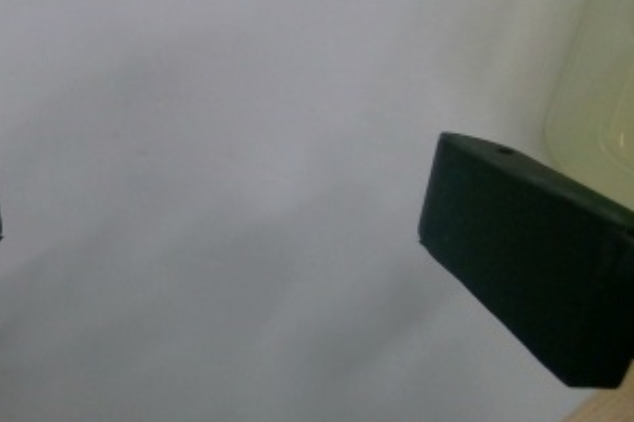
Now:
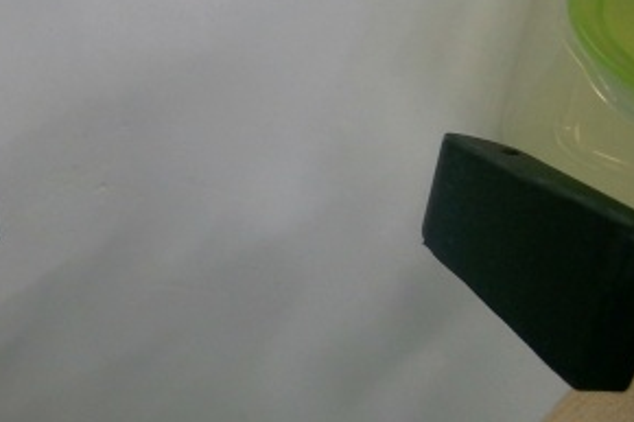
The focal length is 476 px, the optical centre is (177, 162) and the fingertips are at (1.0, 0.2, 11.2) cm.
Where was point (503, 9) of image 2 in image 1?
[555, 10]
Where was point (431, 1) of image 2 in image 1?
out of view
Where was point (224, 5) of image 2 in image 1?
out of view
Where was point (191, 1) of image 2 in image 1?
out of view
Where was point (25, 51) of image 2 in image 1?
[62, 16]
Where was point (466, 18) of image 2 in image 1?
[515, 17]
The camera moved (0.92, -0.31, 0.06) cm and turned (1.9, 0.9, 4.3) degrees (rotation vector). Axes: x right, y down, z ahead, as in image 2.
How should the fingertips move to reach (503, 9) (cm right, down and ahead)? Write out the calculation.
Match in image 1: (555, 10)
Lens distortion: small
With the camera's turn undone = (555, 10) rotated by (-1.9, -0.9, -4.3) degrees = (527, 2)
Shift in x = 527 - 503 = 24 px
Pixels from centre = 527 - 177 = 350 px
Depth = (focal length * move right - pixels from centre * move ahead) / shift = (476 * 0.92 - 350 * 0.06) / 24 = (437.92 - 21) / 24 = 416.92 / 24 = 17.4 cm
Right of the camera ~ 12.1 cm
Down from the camera ~ -5.6 cm
From the fingertips = (right, down, depth) - fingertips = (12.1, -5.6, 17.4) - (1.0, 0.2, 11.2) = (11.1, -5.8, 6.2) cm
Between the fingers? no
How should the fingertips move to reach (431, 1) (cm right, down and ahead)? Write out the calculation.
Match in image 1: out of view, so can't triangulate
Depth ~ 17.8 cm
Right of the camera = (x - centre x) * depth / focal length = (431 - 177) * 17.8 / 476 = 9.5 cm
Down from the camera = (y - centre y) * depth / focal length = (1 - 162) * 17.8 / 476 = -6.0 cm
From the fingertips = (right, down, depth) - fingertips = (9.5, -6.0, 17.8) - (1.0, 0.2, 11.2) = (8.5, -6.2, 6.6) cm
Between the fingers? no
